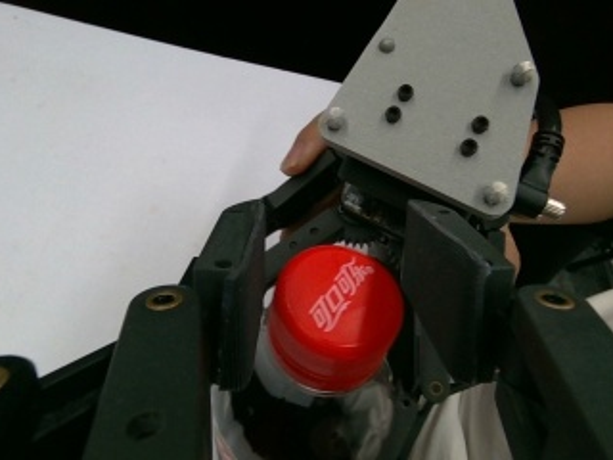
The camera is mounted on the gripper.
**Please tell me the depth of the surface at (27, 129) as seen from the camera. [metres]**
Roughly 0.379 metres

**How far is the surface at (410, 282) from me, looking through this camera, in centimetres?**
Roughly 10.3 centimetres

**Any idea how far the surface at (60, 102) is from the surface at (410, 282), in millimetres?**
Roughly 430 millimetres

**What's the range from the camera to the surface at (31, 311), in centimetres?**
Roughly 28.0 centimetres

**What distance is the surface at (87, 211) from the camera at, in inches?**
Roughly 13.2 inches

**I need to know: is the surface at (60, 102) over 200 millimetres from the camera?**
Yes

